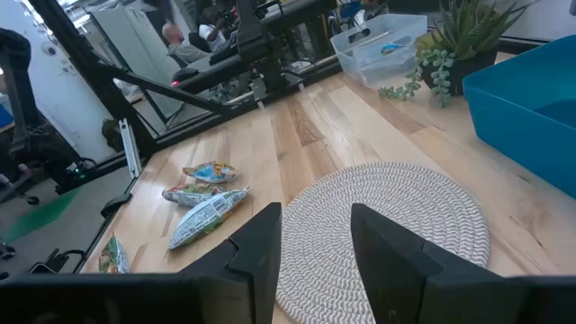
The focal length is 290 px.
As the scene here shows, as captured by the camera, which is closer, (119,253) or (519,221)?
(519,221)

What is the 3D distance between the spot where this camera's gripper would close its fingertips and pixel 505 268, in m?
0.179

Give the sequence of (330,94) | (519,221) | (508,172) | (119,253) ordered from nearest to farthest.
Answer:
(519,221), (508,172), (119,253), (330,94)

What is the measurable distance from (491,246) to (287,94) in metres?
0.583

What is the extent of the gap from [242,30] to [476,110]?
0.516 metres

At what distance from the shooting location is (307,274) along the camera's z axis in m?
0.253

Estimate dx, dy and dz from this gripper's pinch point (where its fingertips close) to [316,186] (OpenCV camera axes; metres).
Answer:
(0.023, 0.009, 0.246)

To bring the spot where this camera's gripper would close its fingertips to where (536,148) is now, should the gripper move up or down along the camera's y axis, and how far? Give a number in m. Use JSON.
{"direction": "up", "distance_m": 0.031}

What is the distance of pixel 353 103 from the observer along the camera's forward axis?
534 millimetres

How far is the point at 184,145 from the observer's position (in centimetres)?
71.0

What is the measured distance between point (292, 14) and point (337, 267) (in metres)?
0.892

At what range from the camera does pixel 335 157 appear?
408 millimetres

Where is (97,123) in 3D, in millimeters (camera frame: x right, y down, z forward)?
(-2200, -464, 3346)

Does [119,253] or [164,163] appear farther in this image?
[164,163]

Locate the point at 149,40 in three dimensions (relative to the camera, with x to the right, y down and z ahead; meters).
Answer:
(-1.458, -1.303, 3.055)

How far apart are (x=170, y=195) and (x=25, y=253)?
2789 millimetres

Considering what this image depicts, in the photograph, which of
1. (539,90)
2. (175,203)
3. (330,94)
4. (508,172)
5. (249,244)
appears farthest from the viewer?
(330,94)

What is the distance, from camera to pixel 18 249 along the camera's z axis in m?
2.469

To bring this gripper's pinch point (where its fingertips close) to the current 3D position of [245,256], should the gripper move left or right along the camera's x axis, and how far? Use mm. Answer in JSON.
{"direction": "left", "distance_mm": 20}

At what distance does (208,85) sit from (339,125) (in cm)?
67.9

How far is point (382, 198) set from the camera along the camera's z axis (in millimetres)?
297

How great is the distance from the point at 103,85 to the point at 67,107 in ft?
10.393

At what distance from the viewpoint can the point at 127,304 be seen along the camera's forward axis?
0.120ft

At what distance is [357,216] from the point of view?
9.6cm

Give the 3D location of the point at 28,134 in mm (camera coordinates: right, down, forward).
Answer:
(-619, -70, 689)

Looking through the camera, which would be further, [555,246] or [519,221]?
[519,221]

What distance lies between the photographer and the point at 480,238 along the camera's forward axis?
22.1 cm
